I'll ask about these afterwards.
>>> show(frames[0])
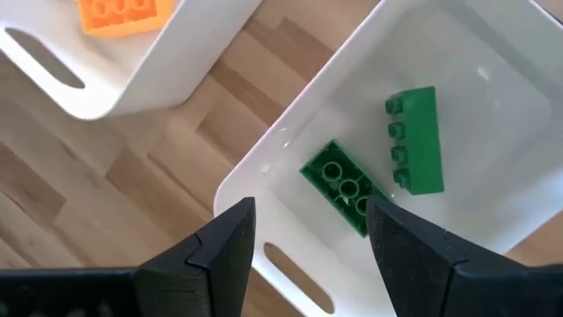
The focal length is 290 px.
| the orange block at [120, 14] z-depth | 206 mm |
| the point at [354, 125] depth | 212 mm |
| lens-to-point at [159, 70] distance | 165 mm |
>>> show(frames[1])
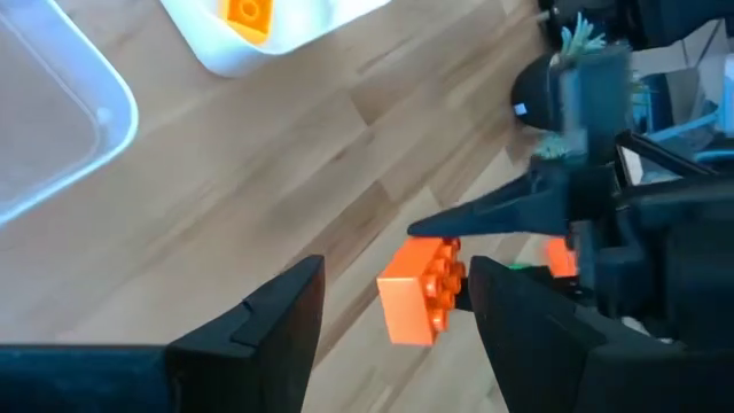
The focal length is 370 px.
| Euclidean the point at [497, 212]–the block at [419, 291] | 60 mm |
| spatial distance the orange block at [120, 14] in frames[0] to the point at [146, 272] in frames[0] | 229 mm |
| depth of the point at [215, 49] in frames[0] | 210 mm |
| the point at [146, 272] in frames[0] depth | 39 mm |
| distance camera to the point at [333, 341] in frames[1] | 321 mm |
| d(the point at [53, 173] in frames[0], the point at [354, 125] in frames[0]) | 283 mm |
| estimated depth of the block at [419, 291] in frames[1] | 171 mm |
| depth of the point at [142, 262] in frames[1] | 236 mm |
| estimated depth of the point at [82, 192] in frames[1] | 218 mm |
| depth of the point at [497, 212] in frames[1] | 192 mm |
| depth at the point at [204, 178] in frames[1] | 259 mm |
